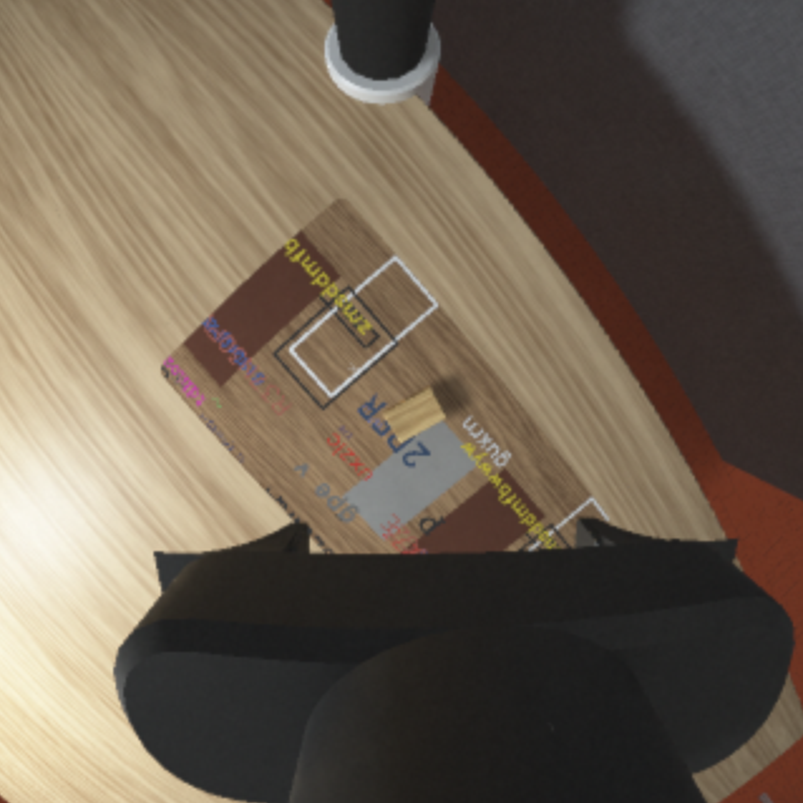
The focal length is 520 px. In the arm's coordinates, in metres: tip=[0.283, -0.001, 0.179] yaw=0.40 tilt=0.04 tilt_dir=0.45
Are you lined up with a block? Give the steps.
Block: at (414, 414)
Spot straight below the gripper: (405, 392)
Offset right in the picture ≈ 0.005 m
Offset up in the picture ≈ -0.013 m
Picture right, in the arm's axes = (cos(yaw), sin(yaw)) = (cos(0.40), sin(0.40)) = (0.921, 0.389)
Picture up, in the arm's axes = (-sin(yaw), cos(yaw)) = (-0.389, 0.921)
Move = offset right × picture right + offset up × picture up = 0.005 × (0.921, 0.389) + (-0.013) × (-0.389, 0.921) = (0.010, -0.010) m
New position = tip + move = (0.283, -0.001) + (0.010, -0.010) = (0.293, -0.011) m
Length of the move = √(0.010² + (-0.010)²) = 0.014 m
Lined up (within 0.02 m)? 0.014 < 0.02, so yes
